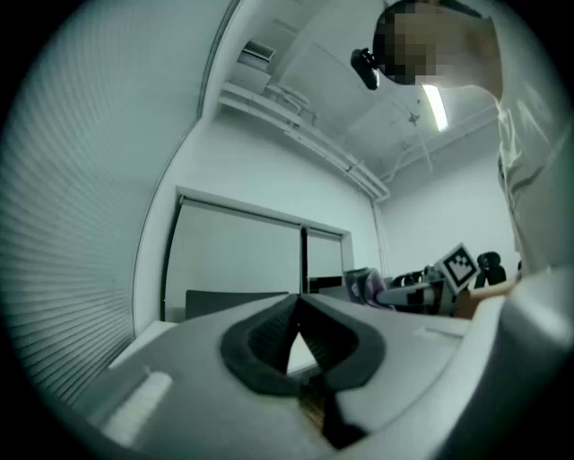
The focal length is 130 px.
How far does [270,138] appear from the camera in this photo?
1.65m

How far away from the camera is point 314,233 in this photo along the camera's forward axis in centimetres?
185.1

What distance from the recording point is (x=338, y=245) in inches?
81.95

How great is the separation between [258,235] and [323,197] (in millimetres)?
1076

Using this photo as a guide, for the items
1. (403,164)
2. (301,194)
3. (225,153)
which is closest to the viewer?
(225,153)

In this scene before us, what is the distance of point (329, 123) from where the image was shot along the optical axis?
77.45 inches

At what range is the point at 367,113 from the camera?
1.70m

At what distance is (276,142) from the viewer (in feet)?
5.53

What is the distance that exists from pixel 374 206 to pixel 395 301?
3.16 metres

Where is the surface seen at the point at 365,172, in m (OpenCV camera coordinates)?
(1.272, -0.985, 2.068)

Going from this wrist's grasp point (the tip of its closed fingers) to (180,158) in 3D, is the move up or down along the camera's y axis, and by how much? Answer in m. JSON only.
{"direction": "up", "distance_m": 0.612}

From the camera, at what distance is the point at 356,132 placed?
206.4cm

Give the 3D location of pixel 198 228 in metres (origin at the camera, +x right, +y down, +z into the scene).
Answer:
(-0.826, -0.003, 1.061)

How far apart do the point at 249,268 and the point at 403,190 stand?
3380 millimetres

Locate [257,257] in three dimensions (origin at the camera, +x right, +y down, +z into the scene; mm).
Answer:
(-335, 281, 1297)

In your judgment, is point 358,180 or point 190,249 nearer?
point 190,249

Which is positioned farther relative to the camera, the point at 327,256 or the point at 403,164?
the point at 403,164

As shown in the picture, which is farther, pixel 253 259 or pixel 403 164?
pixel 403 164

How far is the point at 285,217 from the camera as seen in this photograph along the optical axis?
60.02 inches

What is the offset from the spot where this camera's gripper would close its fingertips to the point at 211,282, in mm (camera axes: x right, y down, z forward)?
(-692, 402, 896)

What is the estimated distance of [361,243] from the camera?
2.12m

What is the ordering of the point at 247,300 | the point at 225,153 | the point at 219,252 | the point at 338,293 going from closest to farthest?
the point at 247,300 → the point at 219,252 → the point at 225,153 → the point at 338,293

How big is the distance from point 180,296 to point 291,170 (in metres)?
1.79

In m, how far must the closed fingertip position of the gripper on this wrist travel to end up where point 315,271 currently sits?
1.68

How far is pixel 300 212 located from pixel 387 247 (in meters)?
2.26

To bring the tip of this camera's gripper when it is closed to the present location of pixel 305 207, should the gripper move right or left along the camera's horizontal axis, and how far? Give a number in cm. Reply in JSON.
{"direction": "right", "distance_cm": 15.7}

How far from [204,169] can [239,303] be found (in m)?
1.21
